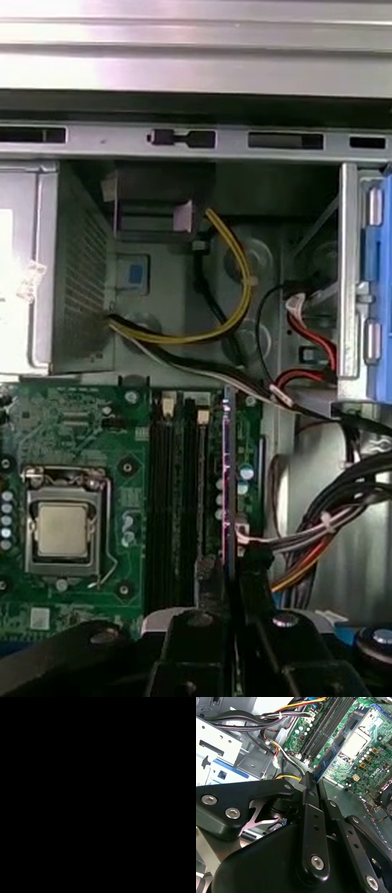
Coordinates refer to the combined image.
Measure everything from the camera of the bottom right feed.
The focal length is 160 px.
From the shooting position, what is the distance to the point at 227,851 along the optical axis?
68mm

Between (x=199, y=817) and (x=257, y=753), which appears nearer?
(x=199, y=817)

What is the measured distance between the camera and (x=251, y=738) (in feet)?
0.848

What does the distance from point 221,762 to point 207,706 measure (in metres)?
0.163

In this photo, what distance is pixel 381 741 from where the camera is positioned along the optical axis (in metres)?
0.315

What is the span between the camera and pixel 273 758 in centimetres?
27.3

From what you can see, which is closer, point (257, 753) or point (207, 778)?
point (207, 778)

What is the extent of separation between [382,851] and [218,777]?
188 mm

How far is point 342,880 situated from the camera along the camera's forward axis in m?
0.068

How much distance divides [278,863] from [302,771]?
299 mm

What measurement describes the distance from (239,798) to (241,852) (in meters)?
0.031

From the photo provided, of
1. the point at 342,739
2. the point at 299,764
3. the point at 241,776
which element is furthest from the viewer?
the point at 299,764

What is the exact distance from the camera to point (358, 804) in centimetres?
36.3

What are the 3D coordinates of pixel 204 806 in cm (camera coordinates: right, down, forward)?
(-3.8, 0.5, 7.0)

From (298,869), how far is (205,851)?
0.041 m

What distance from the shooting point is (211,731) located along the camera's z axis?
0.179 m

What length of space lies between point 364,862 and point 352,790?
328 millimetres

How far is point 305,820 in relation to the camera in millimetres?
85

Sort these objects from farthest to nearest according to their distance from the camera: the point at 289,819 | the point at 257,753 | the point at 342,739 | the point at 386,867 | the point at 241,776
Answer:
the point at 257,753
the point at 241,776
the point at 342,739
the point at 289,819
the point at 386,867

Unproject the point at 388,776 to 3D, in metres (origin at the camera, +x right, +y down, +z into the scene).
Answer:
(0.212, -0.042, 0.354)

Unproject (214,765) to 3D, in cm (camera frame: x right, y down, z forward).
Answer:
(-9.4, -3.5, 19.2)

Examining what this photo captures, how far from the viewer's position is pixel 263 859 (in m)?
0.063

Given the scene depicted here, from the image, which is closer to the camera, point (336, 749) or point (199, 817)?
point (199, 817)
